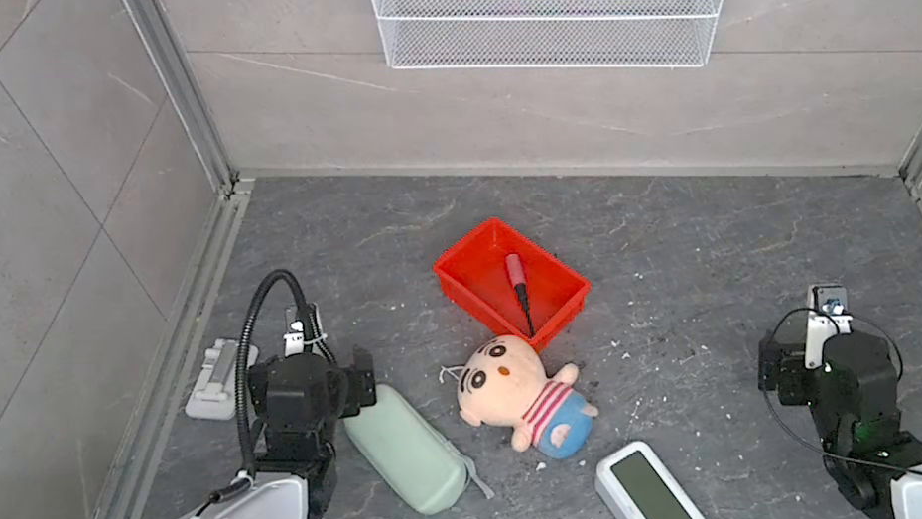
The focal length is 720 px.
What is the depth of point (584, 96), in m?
1.144
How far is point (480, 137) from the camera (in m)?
1.228
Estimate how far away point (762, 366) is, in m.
0.833
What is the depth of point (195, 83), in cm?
112.6
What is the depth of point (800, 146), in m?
1.246
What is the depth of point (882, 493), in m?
0.636
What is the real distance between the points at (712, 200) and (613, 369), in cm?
36.5
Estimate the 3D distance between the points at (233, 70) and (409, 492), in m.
0.686
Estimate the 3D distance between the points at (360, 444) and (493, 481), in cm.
17.1
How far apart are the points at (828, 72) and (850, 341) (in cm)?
56.9
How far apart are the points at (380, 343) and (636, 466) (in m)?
0.395
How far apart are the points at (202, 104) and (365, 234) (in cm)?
33.0
